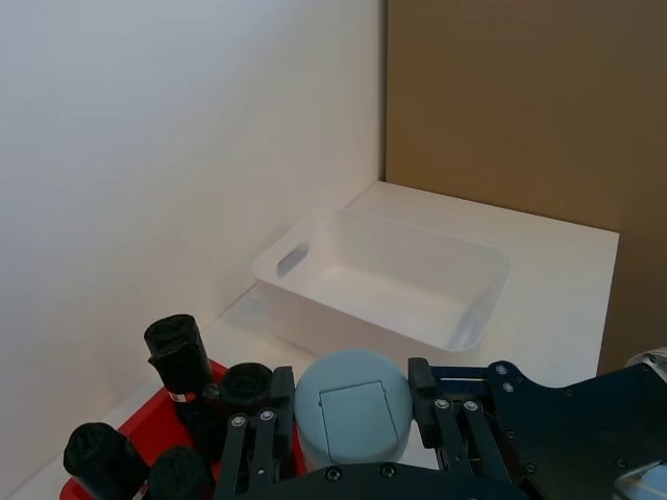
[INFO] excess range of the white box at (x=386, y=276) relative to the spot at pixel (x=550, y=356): 12.3 centimeters
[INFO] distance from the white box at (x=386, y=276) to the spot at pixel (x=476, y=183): 34.0 centimeters
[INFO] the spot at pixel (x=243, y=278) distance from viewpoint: 65.6 centimeters
